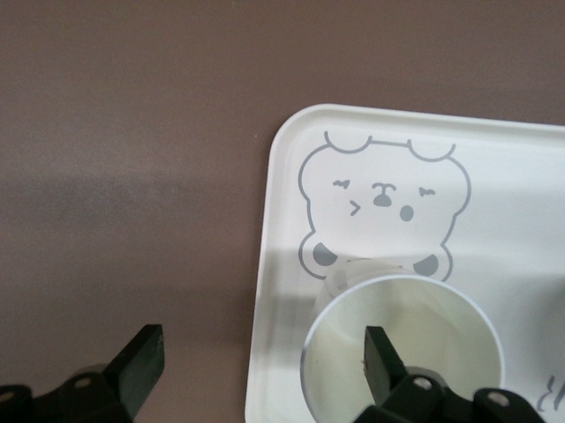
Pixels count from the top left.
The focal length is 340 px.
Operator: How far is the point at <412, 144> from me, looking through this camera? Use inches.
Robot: The point at <412, 144> appears at a camera distance of 8.0 in.
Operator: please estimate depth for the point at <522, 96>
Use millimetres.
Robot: The depth of the point at <522, 96> is 202 mm.
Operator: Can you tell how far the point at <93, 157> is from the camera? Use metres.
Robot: The point at <93, 157> sits 0.217 m from the camera.
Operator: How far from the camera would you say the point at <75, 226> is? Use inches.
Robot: The point at <75, 226> lies at roughly 8.7 in from the camera.
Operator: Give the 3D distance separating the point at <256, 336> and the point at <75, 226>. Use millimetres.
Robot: The vector from the point at <256, 336> to the point at <75, 226> has a length of 137 mm.
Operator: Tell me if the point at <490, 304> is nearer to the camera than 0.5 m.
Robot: yep
